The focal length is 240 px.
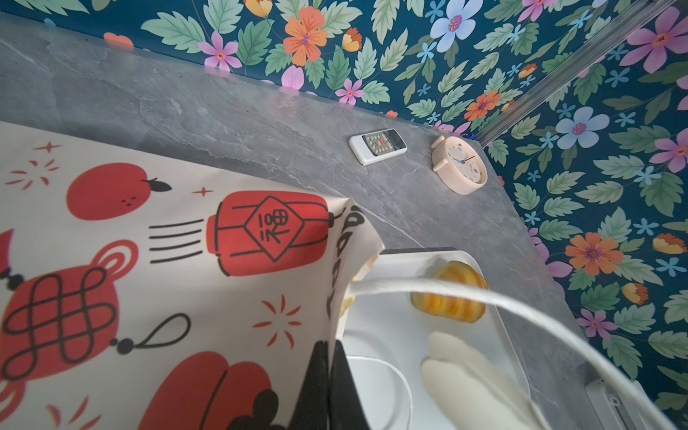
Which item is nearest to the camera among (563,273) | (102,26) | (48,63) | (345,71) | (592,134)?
(48,63)

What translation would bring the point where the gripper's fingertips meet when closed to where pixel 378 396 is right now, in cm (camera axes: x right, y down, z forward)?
(5.4, 13.4, 17.0)

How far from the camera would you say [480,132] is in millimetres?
710

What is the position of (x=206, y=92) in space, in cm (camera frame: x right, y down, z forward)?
(-18.1, -17.1, 34.8)

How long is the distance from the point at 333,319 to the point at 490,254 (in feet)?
1.621

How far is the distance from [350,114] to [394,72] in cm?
12.3

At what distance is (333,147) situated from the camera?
41.3cm

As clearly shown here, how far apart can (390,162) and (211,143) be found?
1.022ft

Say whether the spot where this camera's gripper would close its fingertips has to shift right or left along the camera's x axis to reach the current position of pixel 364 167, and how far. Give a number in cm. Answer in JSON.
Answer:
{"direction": "right", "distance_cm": 6.1}

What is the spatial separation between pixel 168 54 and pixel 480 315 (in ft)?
1.910

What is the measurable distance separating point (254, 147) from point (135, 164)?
146mm

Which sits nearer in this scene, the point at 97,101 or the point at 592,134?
the point at 97,101

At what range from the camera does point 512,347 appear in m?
0.370

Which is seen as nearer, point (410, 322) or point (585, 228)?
point (410, 322)

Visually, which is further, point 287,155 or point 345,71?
point 345,71

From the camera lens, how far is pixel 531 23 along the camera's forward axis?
46.0cm

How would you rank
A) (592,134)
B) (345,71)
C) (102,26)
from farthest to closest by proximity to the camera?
(592,134)
(345,71)
(102,26)

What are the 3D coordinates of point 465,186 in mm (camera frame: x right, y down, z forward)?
(283, -62, 502)

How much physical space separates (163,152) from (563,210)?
81.8 centimetres

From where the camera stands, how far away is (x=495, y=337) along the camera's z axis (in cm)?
38.0

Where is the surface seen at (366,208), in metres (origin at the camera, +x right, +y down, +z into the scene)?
(0.058, -0.015, 0.385)

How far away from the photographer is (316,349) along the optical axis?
0.086 metres

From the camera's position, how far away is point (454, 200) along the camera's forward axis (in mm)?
504

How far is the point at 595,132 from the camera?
53.0 cm

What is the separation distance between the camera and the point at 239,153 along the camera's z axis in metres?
0.326

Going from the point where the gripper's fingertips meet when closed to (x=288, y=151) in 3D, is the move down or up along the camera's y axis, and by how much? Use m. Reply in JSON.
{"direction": "up", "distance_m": 0.147}

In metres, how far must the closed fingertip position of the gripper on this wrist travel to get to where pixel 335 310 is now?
0.016
